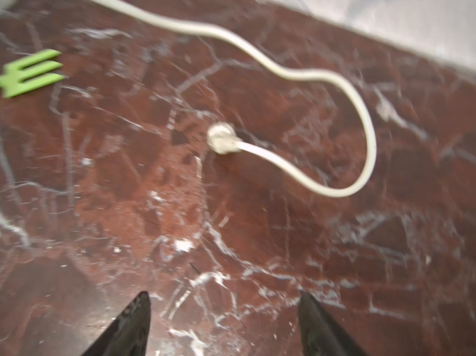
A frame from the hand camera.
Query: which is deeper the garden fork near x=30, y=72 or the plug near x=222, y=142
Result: garden fork
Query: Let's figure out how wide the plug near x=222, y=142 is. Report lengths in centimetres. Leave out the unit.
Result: 3.8
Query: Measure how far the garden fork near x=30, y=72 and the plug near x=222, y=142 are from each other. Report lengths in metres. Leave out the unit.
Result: 0.340
